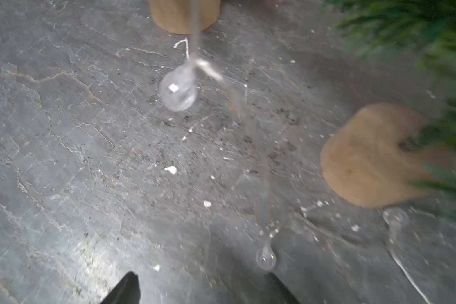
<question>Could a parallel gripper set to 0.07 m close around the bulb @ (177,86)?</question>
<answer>yep</answer>
